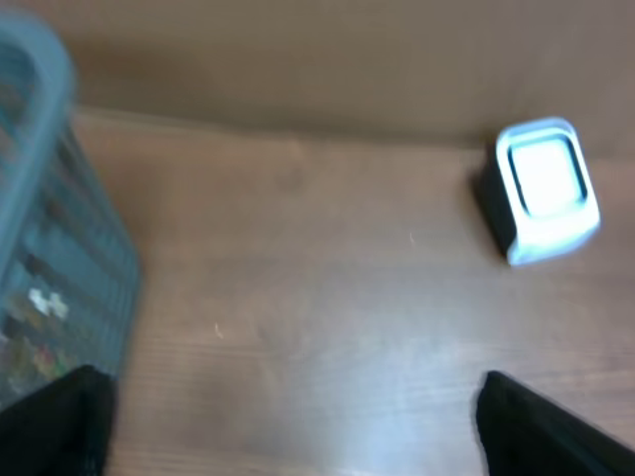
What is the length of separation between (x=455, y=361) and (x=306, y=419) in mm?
163

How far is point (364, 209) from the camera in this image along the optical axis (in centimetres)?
51.7

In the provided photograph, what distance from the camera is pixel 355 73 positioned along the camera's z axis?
1.553ft

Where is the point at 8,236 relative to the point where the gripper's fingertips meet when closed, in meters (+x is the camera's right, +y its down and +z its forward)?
(-0.135, -0.035, 0.092)

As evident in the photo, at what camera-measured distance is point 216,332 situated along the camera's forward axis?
1.483ft

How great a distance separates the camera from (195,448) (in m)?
0.41

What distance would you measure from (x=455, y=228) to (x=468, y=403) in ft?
0.63

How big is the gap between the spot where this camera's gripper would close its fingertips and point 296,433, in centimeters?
35.6

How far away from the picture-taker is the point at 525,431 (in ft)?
0.26

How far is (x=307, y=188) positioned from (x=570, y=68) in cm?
30.0

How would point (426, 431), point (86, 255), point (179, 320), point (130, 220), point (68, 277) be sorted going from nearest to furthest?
point (68, 277)
point (86, 255)
point (426, 431)
point (179, 320)
point (130, 220)

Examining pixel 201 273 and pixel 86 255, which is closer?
pixel 86 255

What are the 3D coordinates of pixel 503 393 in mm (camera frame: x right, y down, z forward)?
(36, 31, 87)

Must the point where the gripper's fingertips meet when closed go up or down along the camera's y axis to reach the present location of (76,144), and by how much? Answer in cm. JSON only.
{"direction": "up", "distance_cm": 9.7}

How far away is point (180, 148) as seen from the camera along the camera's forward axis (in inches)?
21.60

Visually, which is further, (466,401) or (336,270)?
(336,270)

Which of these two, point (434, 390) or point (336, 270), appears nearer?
point (434, 390)

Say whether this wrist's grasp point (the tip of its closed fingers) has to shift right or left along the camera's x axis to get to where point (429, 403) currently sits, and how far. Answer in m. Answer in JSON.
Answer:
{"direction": "right", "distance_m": 0.117}

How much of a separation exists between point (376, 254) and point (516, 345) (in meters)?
0.17

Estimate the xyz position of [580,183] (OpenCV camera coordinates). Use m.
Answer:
(0.266, -0.056, 0.453)

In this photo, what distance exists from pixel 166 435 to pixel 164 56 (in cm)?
40.4

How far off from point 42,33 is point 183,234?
0.28m

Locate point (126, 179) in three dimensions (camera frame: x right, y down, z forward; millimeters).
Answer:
(-242, -74, 527)

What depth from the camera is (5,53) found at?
248 millimetres

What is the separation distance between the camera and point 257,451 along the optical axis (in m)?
0.41

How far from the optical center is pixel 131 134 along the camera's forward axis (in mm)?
556

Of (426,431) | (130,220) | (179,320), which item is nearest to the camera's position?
(426,431)
